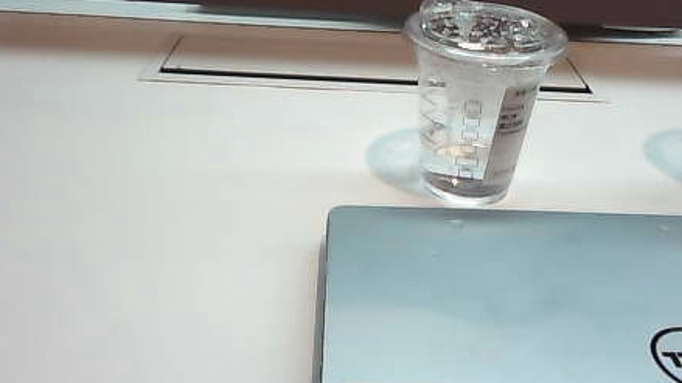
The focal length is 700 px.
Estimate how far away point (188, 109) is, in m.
0.543
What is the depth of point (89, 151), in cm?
47.8
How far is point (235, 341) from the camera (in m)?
0.328
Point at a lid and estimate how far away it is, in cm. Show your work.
Location: (455, 27)
Edges: (407, 19), (564, 46)
Size in pixels = √((564 - 407)² + (46 - 19)²) = 159 px
Real size ≈ 9.2 cm
Depth = focal length · real size / size in pixels = 700 · 9.2 / 159 = 40.5 cm
